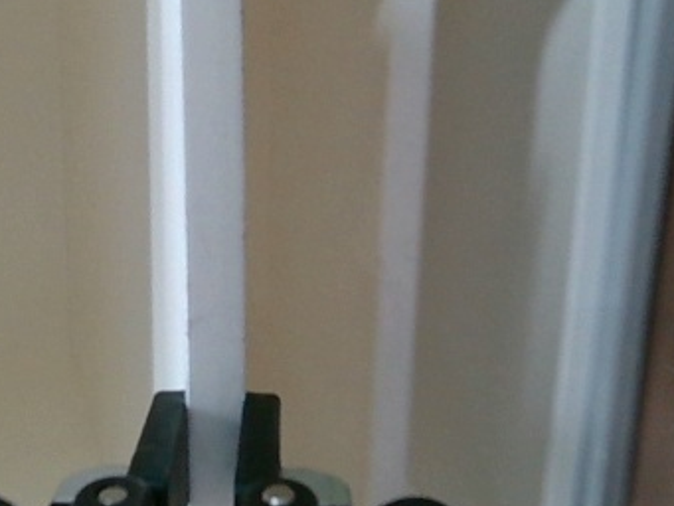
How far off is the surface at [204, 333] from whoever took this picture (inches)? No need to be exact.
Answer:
6
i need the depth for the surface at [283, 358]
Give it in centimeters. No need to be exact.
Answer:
29
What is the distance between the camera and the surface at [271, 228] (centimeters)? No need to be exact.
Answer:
29
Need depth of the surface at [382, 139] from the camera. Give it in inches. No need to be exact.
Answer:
8
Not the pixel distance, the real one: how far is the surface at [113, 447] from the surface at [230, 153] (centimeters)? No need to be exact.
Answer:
29
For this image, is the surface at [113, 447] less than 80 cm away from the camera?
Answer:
Yes
